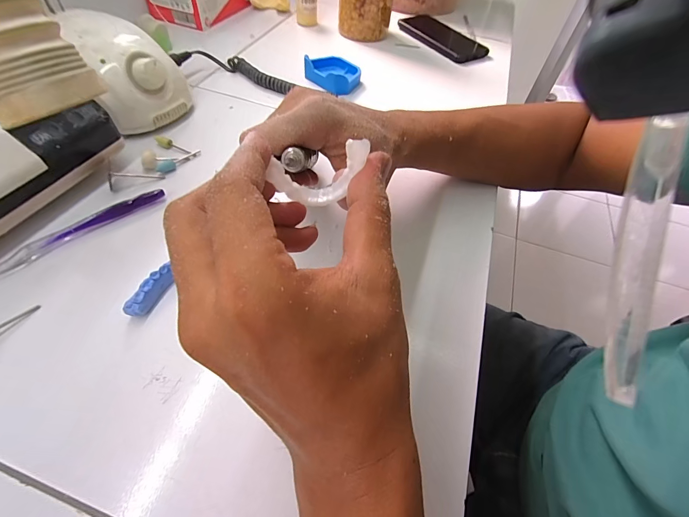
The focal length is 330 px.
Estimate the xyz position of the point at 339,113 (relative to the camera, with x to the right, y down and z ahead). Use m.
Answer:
(-0.003, -0.097, 0.223)

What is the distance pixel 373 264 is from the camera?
14.6 centimetres

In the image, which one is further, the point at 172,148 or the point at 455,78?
the point at 455,78

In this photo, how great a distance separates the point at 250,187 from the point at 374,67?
0.535 m

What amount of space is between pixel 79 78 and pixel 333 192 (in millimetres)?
170

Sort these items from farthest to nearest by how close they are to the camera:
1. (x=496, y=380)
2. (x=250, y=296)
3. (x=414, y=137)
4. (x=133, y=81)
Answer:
(x=496, y=380) → (x=133, y=81) → (x=414, y=137) → (x=250, y=296)

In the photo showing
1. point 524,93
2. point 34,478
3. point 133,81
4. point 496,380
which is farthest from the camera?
point 524,93

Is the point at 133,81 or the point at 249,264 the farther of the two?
the point at 133,81

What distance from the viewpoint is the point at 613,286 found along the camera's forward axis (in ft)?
4.610

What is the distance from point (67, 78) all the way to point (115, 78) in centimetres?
17.0

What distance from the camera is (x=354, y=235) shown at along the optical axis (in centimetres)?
15.2

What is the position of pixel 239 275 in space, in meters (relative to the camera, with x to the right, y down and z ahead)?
(-0.034, 0.005, 0.108)

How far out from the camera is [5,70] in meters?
0.181

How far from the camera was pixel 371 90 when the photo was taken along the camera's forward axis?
0.584 m

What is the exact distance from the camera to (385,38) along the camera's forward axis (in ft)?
1.905

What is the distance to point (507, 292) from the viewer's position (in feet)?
4.654

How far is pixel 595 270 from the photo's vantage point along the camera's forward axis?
1.407 meters

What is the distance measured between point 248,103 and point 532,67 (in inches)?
61.73

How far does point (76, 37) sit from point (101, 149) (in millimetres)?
119

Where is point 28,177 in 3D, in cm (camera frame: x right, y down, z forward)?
(-25.0, -6.4, 26.5)

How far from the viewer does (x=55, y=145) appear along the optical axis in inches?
10.90

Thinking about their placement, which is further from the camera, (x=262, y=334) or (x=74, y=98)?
(x=74, y=98)

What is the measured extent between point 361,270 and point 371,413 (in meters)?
0.056
